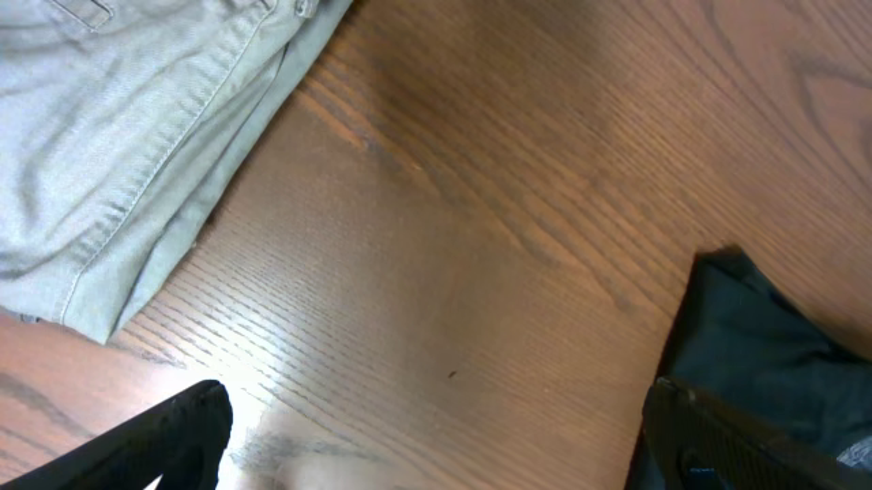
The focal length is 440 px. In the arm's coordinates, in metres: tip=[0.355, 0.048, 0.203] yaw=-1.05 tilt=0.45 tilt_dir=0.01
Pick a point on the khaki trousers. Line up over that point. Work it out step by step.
Khaki trousers: pixel (123, 123)
Going straight down, the gripper lands at: (366, 273)
Offset right in the image ≈ -0.121 m
Offset up in the image ≈ 0.083 m
Image right, in the arm's axes = (cos(yaw), sin(yaw)) = (cos(-1.05), sin(-1.05)) = (0.498, -0.867)
Image up, in the arm's axes = (-sin(yaw), cos(yaw)) = (0.867, 0.498)
Move = offset right × image right + offset up × image up = -0.121 × (0.498, -0.867) + 0.083 × (0.867, 0.498) = (0.012, 0.146) m
Target = tip + move = (0.355, 0.048) + (0.012, 0.146) = (0.367, 0.194) m
Length of the move = √(0.012² + 0.146²) = 0.146 m
Already lined up (within 0.02 m)? 0.146 ≥ 0.02, so no
